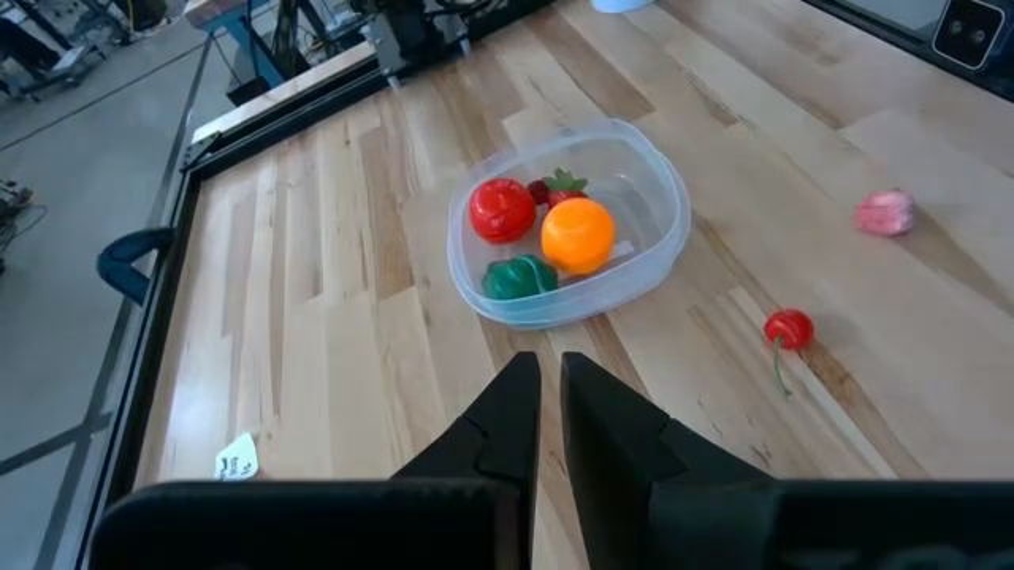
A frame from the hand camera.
Q: is the red tomato at (499,209) too wide for a gripper opening of 34 mm?
A: yep
Q: Vertical direction only, in the image: which way is the green pepper from the small strawberry at (558,187), up or down?
A: down
Q: The green pepper at (518,277) needs to end up where the orange ball at (577,233) is; how far left/right, up/down and forward/back should it go by the camera's axes? Roughly is fine.
A: right by 40 mm, up by 30 mm, back by 3 mm
Q: Relative to the small strawberry at (558,187), where is the red tomato at (499,209) along the camera's left/right, up/down and forward/back axes? Roughly is fine.
A: left by 48 mm, down by 23 mm, back by 27 mm
